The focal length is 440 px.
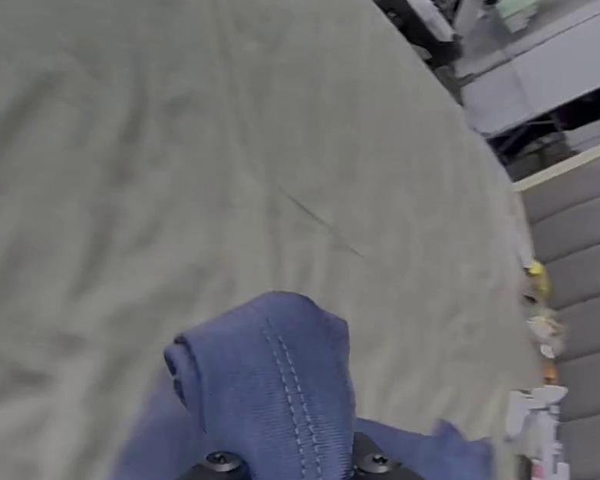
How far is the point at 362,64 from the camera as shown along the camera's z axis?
0.686 meters

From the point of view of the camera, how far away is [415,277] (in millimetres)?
549

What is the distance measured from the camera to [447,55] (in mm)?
2795

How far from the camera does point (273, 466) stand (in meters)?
0.091

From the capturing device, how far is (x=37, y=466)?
16.8 centimetres

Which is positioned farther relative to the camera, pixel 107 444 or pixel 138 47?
pixel 138 47

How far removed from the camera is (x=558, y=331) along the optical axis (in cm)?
93.6

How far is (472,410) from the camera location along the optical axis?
0.558 metres

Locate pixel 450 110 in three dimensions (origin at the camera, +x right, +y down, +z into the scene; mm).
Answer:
(391, -339, 1063)

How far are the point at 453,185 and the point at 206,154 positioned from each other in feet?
1.999

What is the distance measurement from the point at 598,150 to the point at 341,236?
4.193 feet

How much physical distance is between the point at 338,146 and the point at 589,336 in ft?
3.099

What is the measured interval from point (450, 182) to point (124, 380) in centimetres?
73.6

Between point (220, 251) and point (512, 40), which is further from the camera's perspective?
point (512, 40)

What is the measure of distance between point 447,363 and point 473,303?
0.182 metres

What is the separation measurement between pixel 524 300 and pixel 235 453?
3.401 feet

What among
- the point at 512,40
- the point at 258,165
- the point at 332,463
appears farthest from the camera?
the point at 512,40

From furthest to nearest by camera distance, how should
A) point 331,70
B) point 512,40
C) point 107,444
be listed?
point 512,40 → point 331,70 → point 107,444

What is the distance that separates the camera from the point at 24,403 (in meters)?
0.176

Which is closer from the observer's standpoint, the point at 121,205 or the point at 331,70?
the point at 121,205

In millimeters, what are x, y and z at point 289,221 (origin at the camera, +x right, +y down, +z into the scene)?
(-9, -17, 389)

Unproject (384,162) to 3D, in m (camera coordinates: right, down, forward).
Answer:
(0.119, -0.110, 0.601)

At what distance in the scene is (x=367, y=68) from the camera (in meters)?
0.693
